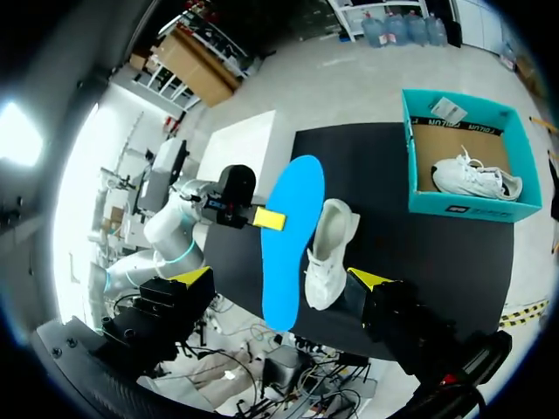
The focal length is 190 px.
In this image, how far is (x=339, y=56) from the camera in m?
1.704

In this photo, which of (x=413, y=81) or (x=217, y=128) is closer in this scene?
(x=413, y=81)

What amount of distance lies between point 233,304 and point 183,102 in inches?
195.62

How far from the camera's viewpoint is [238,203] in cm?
29.2

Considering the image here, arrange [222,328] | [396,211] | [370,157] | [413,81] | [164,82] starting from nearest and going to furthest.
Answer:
[396,211], [370,157], [413,81], [222,328], [164,82]

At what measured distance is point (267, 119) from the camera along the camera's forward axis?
22.74 inches

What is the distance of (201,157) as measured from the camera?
8.960 ft

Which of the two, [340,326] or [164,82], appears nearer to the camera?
[340,326]

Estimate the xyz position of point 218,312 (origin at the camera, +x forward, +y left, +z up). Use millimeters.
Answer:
(1666, 653, -1141)

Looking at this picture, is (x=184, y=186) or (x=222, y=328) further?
(x=222, y=328)

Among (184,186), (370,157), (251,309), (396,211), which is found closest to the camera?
(184,186)

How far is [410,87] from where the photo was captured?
1128 mm

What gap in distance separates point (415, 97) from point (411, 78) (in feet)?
5.101

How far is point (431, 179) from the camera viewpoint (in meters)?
0.370

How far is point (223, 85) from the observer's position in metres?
2.593

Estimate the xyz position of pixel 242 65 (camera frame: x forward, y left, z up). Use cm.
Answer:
(257.1, 67.2, 251.7)

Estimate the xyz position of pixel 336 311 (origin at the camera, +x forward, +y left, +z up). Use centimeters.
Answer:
(43.2, -15.6, -29.1)

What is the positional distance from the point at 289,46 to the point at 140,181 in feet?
10.987

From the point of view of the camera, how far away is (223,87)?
2.628m

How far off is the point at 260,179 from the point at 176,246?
0.293 metres

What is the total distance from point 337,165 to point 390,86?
1491 mm

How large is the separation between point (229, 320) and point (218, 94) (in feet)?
11.407

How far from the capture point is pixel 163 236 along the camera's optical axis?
1.092 feet
